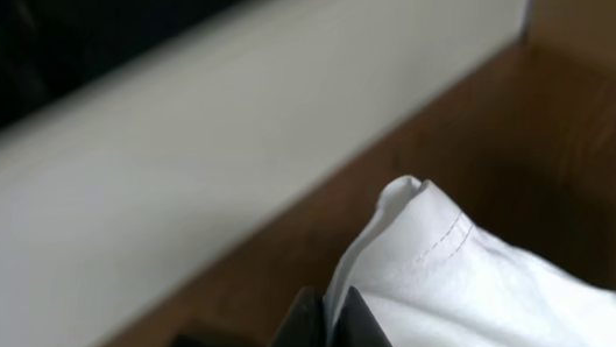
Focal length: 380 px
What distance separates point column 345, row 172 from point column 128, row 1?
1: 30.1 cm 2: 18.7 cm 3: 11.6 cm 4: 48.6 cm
4
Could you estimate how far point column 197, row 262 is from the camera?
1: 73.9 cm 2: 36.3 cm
1
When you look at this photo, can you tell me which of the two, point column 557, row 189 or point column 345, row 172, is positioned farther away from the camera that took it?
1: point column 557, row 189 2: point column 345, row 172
2
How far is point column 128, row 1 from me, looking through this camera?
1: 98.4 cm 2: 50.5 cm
2
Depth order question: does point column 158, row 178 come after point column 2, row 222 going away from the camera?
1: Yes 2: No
1
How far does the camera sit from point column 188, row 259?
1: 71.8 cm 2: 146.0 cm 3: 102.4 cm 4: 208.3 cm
1
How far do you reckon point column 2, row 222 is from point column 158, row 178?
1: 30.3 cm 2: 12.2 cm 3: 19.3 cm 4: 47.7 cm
3
